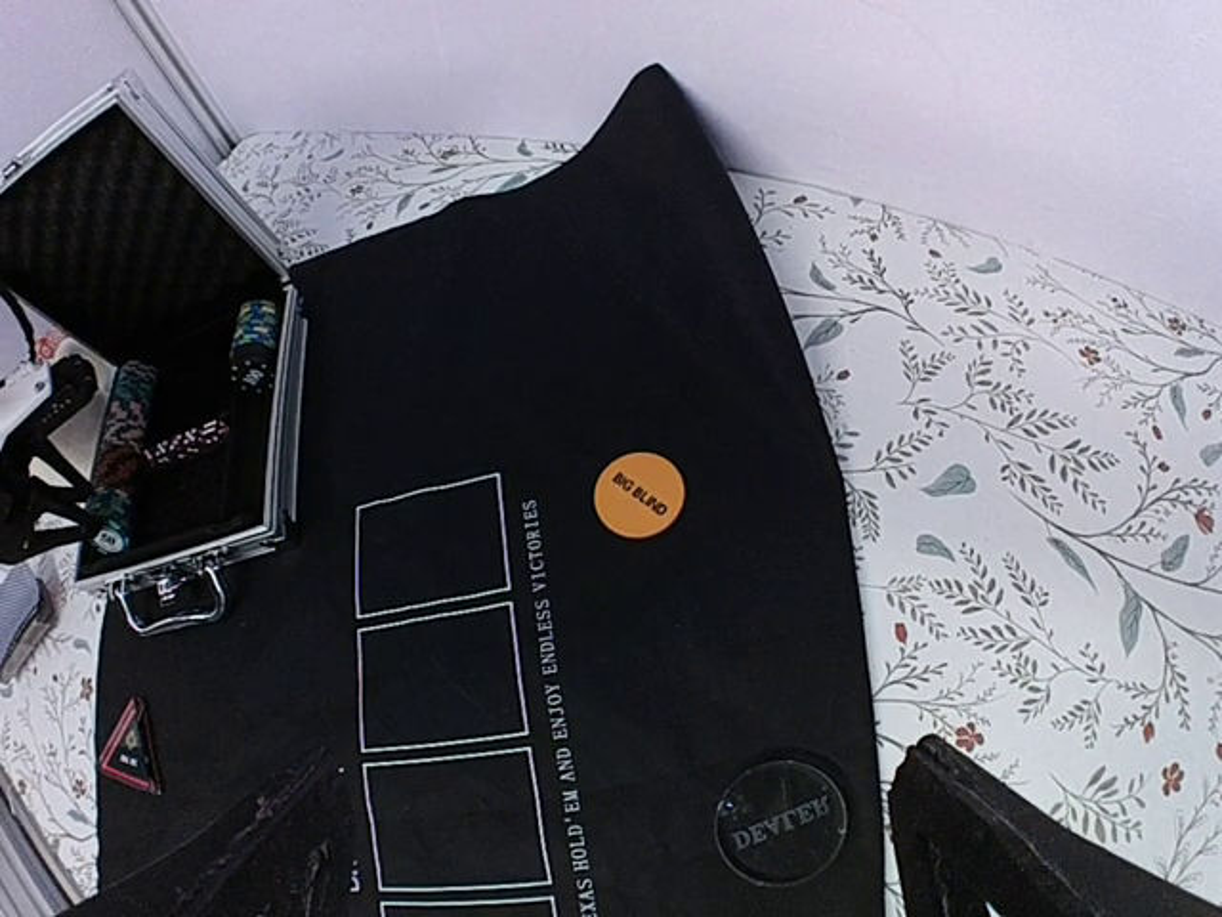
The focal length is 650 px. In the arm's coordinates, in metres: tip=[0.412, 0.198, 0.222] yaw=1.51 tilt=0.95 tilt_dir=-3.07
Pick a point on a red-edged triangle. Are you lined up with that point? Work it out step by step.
Red-edged triangle: at (128, 763)
Going straight down, the gripper lands at: (703, 780)
Offset right in the picture ≈ -0.374 m
Offset up in the picture ≈ -0.023 m, after correcting for the viewing angle (in raw pixels, the point is above the landing spot)
Picture right, in the arm's axes = (cos(yaw), sin(yaw)) = (cos(1.51), sin(1.51)) = (0.061, 0.998)
Picture up, in the arm's axes = (-sin(yaw), cos(yaw)) = (-0.998, 0.061)
Move = offset right * picture right + offset up * picture up = -0.374 * (0.061, 0.998) + (-0.023) * (-0.998, 0.061) = (0.000, -0.375) m
New position = tip + move = (0.412, 0.198) + (0.000, -0.375) = (0.412, -0.177) m
Length of the move = sqrt(0.000^2 + (-0.375)^2) = 0.375 m
Lined up (within 0.02 m)? 0.375 >= 0.02, so no
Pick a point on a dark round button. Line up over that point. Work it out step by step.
Dark round button: at (783, 816)
Going straight down, the gripper lands at: (703, 780)
Offset right in the picture ≈ 0.036 m
Offset up in the picture ≈ -0.021 m
Picture right, in the arm's axes = (cos(yaw), sin(yaw)) = (cos(1.51), sin(1.51)) = (0.061, 0.998)
Picture up, in the arm's axes = (-sin(yaw), cos(yaw)) = (-0.998, 0.061)
Move = offset right * picture right + offset up * picture up = 0.036 * (0.061, 0.998) + (-0.021) * (-0.998, 0.061) = (0.023, 0.035) m
New position = tip + move = (0.412, 0.198) + (0.023, 0.035) = (0.435, 0.233) m
Length of the move = sqrt(0.023^2 + 0.035^2) = 0.042 m
Lined up to begin with (within 0.02 m)? 0.042 >= 0.02, so no
